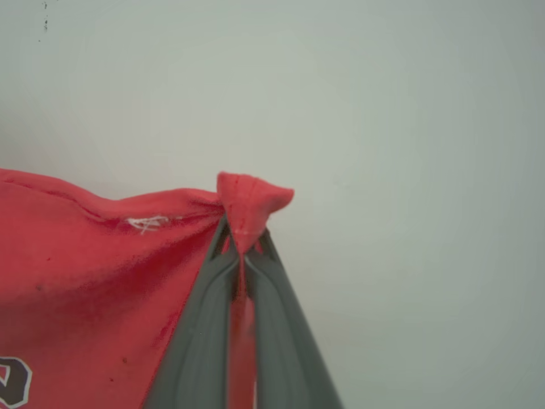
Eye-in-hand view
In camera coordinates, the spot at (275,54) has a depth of 36 centimeters.
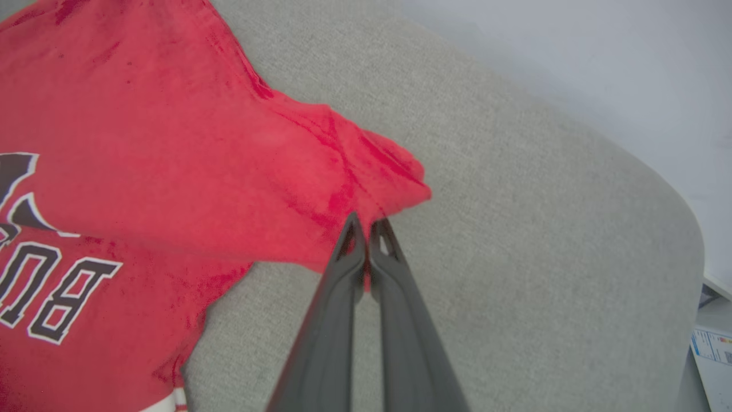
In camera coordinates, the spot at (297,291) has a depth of 19 centimeters.
